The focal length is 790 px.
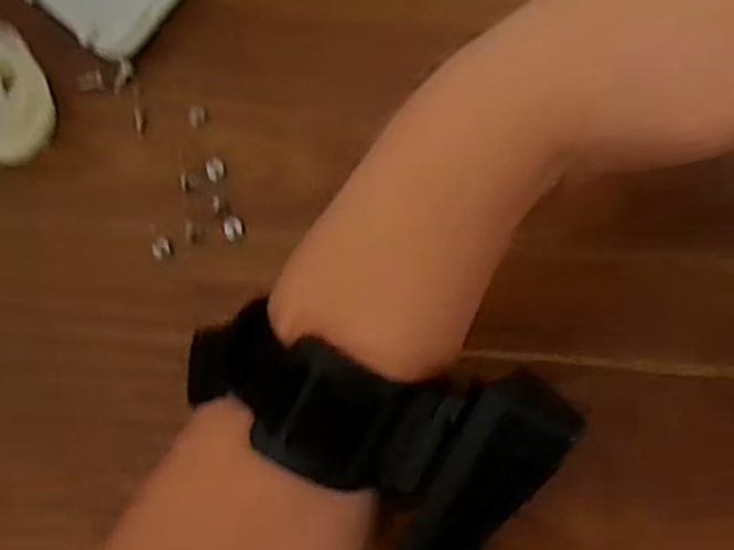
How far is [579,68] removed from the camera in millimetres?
198

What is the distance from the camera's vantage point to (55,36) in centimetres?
37.6

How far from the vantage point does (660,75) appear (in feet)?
0.637

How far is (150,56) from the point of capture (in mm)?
368

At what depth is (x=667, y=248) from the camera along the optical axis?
321 mm

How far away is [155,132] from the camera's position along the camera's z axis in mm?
359

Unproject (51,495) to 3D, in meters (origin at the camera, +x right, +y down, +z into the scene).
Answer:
(-0.132, 0.095, 0.344)

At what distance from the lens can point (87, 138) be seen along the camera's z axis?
0.360 metres

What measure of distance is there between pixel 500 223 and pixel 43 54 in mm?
244

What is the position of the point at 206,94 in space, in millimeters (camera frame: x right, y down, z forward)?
(-66, -74, 363)

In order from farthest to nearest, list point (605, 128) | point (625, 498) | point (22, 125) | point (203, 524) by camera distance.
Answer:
1. point (22, 125)
2. point (625, 498)
3. point (203, 524)
4. point (605, 128)

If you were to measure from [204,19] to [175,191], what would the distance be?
3.07 inches

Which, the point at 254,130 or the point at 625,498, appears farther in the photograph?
the point at 254,130

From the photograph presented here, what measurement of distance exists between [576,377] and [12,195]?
0.239m

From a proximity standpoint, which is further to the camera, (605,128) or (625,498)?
(625,498)

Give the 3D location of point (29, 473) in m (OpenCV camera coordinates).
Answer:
(-0.142, 0.086, 0.347)

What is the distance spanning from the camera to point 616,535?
30.1 cm

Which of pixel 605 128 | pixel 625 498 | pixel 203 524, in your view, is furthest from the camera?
pixel 625 498

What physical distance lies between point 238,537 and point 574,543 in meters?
0.150

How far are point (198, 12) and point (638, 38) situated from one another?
22.9 centimetres

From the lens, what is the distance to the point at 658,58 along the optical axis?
194 mm

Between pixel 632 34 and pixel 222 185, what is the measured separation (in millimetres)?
202

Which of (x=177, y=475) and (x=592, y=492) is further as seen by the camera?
(x=592, y=492)
